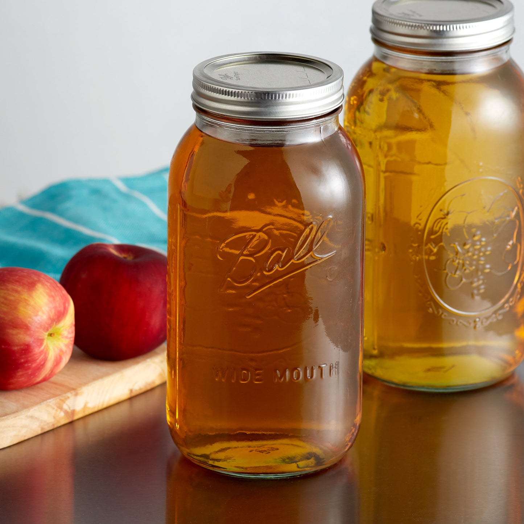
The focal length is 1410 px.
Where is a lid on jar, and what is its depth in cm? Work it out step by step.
Location: (268, 86)
Edge pixels: (193, 85), (343, 87)
Apparent size = sqrt((343 - 193)**2 + (87 - 85)**2) = 150 px
Actual size ~ 8.6 cm
Distance = focal length * actual size / apparent size = 1410 * 8.6 / 150 = 80.8 cm
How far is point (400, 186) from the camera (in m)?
0.937
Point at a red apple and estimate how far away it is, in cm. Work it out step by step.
Location: (118, 300)
Edge pixels: (109, 244), (126, 357)
Apparent size = sqrt((126 - 109)**2 + (357 - 244)**2) = 114 px
Actual size ~ 8.1 cm
Distance = focal length * actual size / apparent size = 1410 * 8.1 / 114 = 100.2 cm
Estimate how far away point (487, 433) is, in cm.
94.8
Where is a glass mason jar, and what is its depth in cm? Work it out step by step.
Location: (264, 269)
Edge pixels: (261, 474), (268, 56)
Apparent size = sqrt((268 - 261)**2 + (474 - 56)**2) = 418 px
Actual size ~ 24.8 cm
Distance = focal length * actual size / apparent size = 1410 * 24.8 / 418 = 83.7 cm
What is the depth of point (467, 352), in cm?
96.7
